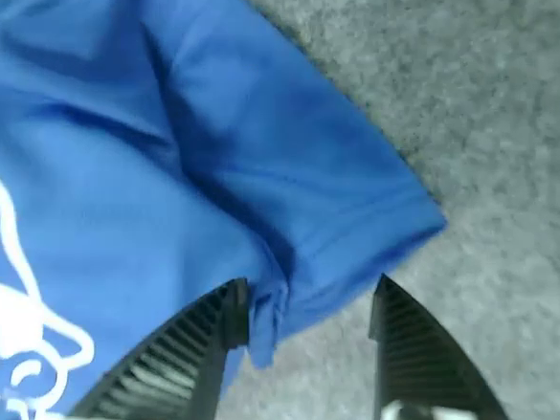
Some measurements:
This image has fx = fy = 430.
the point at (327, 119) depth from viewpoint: 14.4 cm
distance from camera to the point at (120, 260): 12.2 cm
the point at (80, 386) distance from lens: 14.4 cm
